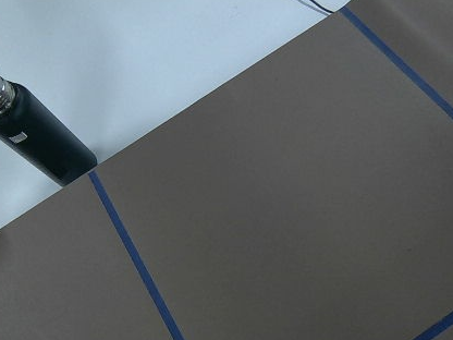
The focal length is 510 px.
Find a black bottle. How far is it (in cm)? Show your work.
Pixel: (8, 109)
Endpoints: (7, 143), (43, 105)
Apparent size = √((43 - 7)² + (143 - 105)²) = 52 px
Real size ≈ 6.8 cm
Depth = focal length · real size / apparent size = 510 · 6.8 / 52 = 66.7 cm
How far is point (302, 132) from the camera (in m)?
0.623
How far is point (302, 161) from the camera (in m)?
0.607
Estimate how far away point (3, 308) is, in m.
0.606
